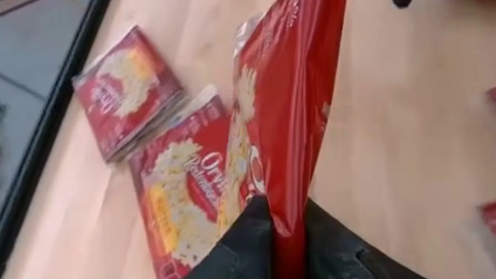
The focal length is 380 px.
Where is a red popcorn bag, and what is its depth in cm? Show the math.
Pixel: (128, 88)
Edge pixels: (91, 125), (163, 60)
Span in pixels = sqrt((163 - 91)^2 + (125 - 60)^2) = 97 px
Actual span: about 10.0 cm
Depth = focal length * actual span / span in pixels = 380 * 10.0 / 97 = 39.2 cm
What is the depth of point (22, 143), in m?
2.178
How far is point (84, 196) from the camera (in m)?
0.369
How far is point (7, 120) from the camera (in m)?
2.397
